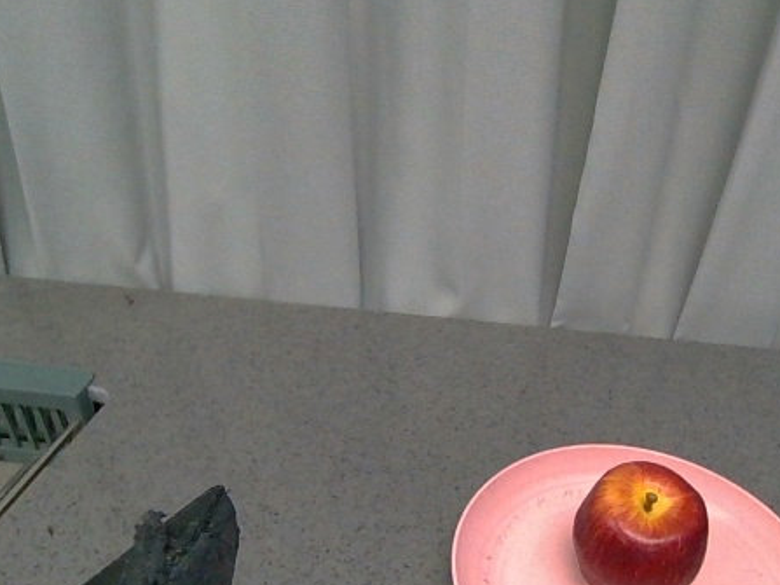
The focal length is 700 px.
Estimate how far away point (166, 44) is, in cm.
62.3
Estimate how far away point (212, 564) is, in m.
0.089
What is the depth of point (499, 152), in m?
0.638
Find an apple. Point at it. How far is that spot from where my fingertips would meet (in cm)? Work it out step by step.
Where the fingertips would meet: at (524, 509), depth ≈ 10.2 cm
Apple: at (639, 528), depth ≈ 39.2 cm
Forward = object depth - fingertip depth = 39.2 - 10.2 = 29.0 cm
Right of the fingertips ≈ 9.4 cm
Down from the fingertips ≈ 6.3 cm
Straight-line distance = √(forward² + right² + down²) = √(29.0² + 9.4² + 6.3²) = 31.1 cm
